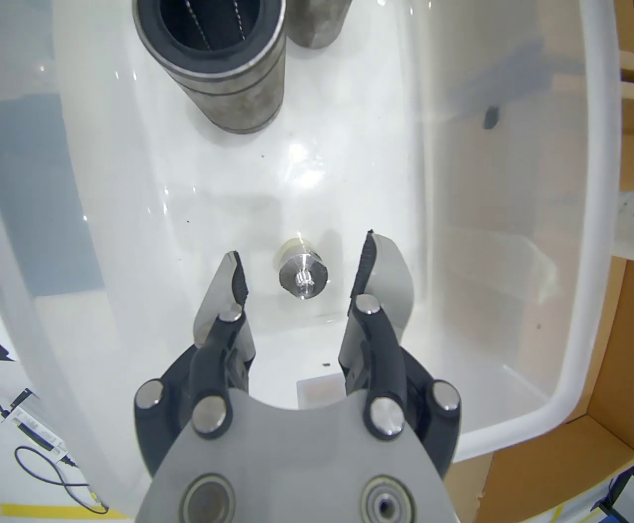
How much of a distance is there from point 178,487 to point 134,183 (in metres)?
0.156

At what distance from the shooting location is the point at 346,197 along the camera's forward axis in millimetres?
160

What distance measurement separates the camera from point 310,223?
16.1 cm

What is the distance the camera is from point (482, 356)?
0.444 feet

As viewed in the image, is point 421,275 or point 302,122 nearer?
point 302,122

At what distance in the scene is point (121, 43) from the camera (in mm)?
125

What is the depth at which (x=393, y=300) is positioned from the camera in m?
0.099

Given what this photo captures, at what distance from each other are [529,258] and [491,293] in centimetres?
3.1

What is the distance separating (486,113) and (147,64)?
0.605 feet

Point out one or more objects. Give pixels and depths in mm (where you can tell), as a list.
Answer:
- small silver stud (301, 276)
- sleeve (230, 58): 77 mm

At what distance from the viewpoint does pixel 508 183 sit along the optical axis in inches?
4.00

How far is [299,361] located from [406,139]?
179mm

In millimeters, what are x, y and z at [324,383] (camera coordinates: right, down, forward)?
(11, 108, 190)

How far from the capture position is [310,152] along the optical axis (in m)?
0.151

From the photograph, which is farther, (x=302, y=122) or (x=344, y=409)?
(x=302, y=122)

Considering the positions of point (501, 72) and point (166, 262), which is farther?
point (166, 262)

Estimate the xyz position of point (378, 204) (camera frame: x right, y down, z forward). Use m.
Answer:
(0.047, -0.032, 0.163)

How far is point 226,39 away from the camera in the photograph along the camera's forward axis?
10.9 centimetres
